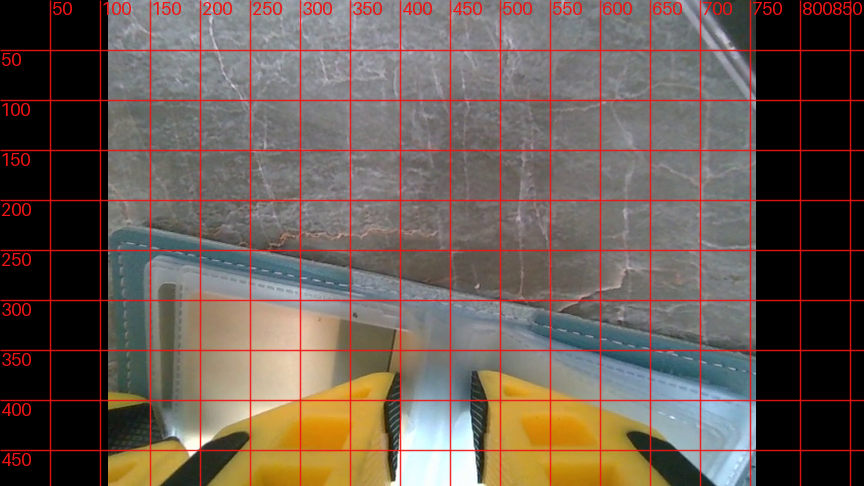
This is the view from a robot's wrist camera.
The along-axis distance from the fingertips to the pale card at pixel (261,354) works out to 6 millimeters.
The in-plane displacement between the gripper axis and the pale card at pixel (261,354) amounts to 44 millimeters left and 4 millimeters up.
